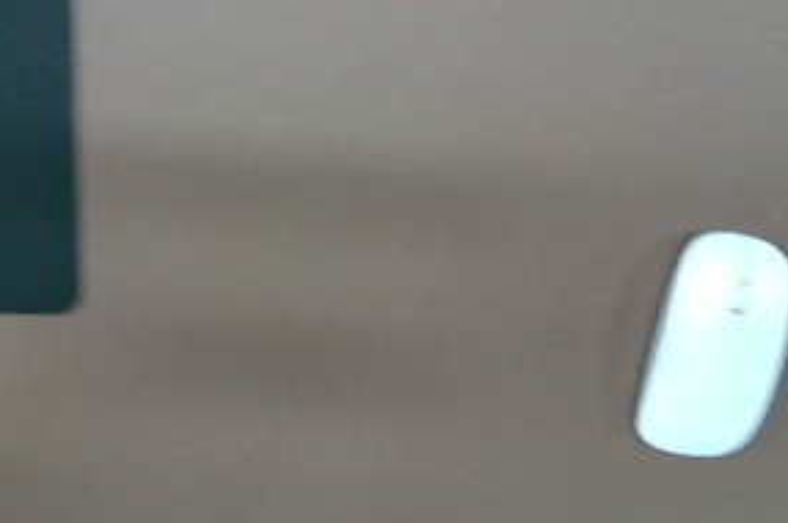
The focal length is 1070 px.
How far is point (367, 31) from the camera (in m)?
0.485
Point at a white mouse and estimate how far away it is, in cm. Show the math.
Position in the image: (720, 345)
Opposite edges: (689, 455), (751, 238)
Apparent size = sqrt((751 - 689)^2 + (455 - 238)^2) = 226 px
Physical size: about 11.1 cm
Distance from the camera = focal length * physical size / apparent size = 1070 * 11.1 / 226 = 52.6 cm
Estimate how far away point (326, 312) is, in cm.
51.2
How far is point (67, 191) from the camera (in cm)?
49.6
